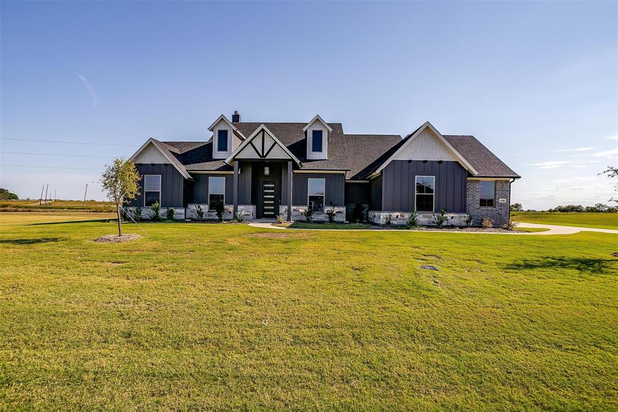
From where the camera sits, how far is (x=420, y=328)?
4.32 m

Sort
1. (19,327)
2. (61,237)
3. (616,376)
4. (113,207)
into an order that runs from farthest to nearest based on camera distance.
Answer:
(113,207) > (61,237) > (19,327) > (616,376)

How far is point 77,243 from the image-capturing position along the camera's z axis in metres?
9.09

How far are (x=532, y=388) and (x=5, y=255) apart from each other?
37.4ft

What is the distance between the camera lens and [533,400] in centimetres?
304

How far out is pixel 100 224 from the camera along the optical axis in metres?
14.7

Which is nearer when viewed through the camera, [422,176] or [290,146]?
[422,176]

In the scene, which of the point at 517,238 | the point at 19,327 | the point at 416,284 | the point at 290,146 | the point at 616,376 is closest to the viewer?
the point at 616,376

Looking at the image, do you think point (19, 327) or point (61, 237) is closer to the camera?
point (19, 327)

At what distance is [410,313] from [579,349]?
2188mm

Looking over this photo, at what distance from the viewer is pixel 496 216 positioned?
60.9ft

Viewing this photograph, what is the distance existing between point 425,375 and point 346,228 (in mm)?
11811

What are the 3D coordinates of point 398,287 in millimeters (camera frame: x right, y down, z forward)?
(1813, 1654, 5754)

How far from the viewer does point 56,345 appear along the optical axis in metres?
3.67

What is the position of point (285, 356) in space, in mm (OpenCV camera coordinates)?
(-303, 1904, 3611)

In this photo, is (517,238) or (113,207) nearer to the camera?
(517,238)

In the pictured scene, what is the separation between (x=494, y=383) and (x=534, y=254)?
24.0ft

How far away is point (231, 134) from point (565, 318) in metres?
20.2

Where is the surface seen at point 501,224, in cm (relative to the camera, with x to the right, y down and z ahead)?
(1261, 120, 1859)

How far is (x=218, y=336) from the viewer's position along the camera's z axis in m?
3.97

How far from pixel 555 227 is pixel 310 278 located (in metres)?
21.5

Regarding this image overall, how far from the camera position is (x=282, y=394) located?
9.89 feet

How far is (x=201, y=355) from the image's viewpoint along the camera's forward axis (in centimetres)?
356
